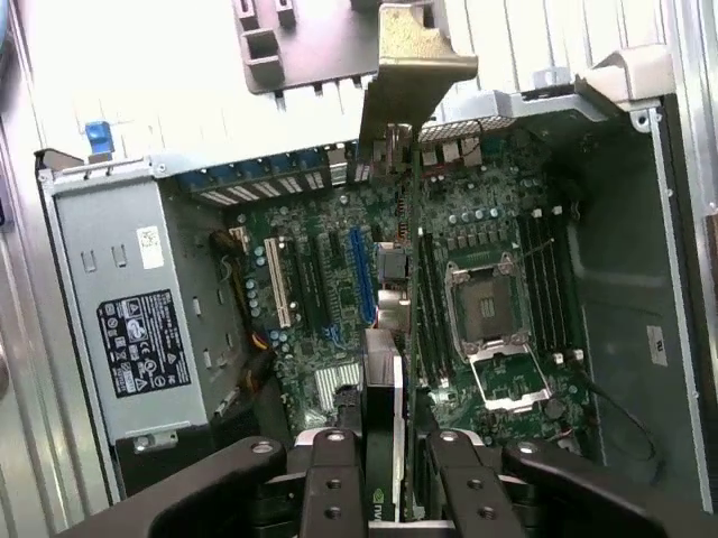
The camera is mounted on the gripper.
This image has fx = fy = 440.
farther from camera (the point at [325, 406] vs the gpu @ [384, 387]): The point at [325, 406].
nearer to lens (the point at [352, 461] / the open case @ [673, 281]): The point at [352, 461].
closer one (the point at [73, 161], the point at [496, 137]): The point at [73, 161].
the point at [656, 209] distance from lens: 296 millimeters.
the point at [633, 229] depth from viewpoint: 332 millimeters.
